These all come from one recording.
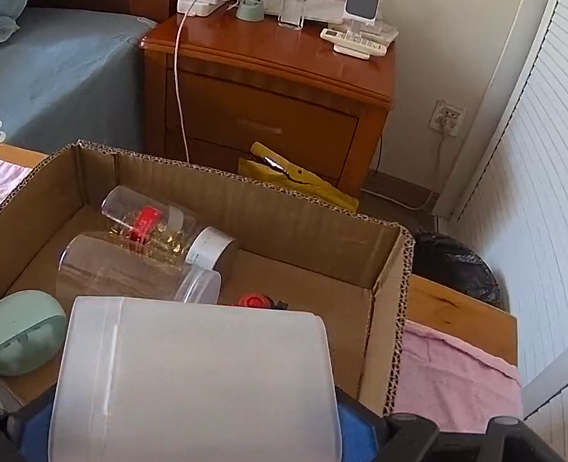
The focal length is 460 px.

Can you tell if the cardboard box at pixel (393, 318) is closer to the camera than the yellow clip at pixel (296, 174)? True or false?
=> true
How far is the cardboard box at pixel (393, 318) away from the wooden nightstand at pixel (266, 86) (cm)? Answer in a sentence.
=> A straight line from the cardboard box at pixel (393, 318) to the wooden nightstand at pixel (266, 86) would be 64.9 cm long.
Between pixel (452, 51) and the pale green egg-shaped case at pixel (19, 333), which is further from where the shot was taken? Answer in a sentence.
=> Comparing pixel (452, 51) and the pale green egg-shaped case at pixel (19, 333), the more distant object is pixel (452, 51).
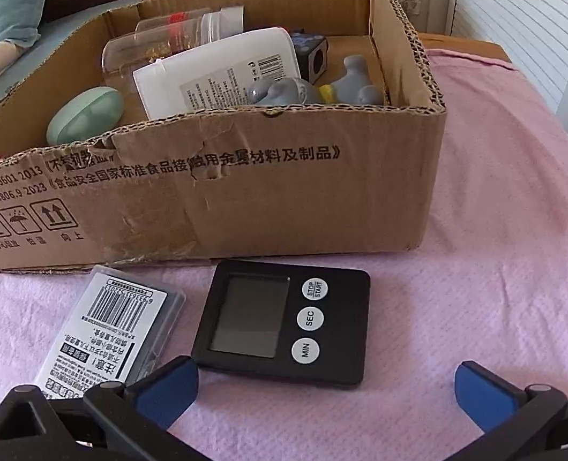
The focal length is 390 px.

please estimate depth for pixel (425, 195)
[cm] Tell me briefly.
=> In camera coordinates, pixel (425, 195) has a depth of 14.2 cm.
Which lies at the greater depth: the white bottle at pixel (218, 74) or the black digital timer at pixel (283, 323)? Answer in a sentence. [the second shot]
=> As for the white bottle at pixel (218, 74) and the black digital timer at pixel (283, 323), the farther away is the white bottle.
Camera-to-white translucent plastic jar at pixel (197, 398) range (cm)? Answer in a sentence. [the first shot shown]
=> Seen from the camera, the white translucent plastic jar at pixel (197, 398) lies at a depth of 10.7 cm.
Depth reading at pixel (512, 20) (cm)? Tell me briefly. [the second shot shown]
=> The z-distance from the camera to pixel (512, 20) is 65.7 cm.
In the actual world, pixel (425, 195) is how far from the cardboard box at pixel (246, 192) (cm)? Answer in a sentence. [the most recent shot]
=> A straight line from pixel (425, 195) to the cardboard box at pixel (246, 192) would be 6.7 cm long.
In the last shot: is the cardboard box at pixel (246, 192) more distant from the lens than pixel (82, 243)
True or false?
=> false
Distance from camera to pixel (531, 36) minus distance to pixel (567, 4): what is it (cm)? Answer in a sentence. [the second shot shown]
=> Along the optical axis, pixel (531, 36) lies beyond pixel (567, 4) by 14.6 cm.
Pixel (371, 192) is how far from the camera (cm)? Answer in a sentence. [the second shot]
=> The distance between the camera and pixel (371, 192) comes out to 14.3 cm.
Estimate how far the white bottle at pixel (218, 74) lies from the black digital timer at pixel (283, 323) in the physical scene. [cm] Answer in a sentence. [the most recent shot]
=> Taking depth into account, the black digital timer at pixel (283, 323) and the white bottle at pixel (218, 74) are 12.3 cm apart.
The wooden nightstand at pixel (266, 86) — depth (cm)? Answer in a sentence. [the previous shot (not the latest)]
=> The estimated depth of the wooden nightstand at pixel (266, 86) from the camera is 81.4 cm.
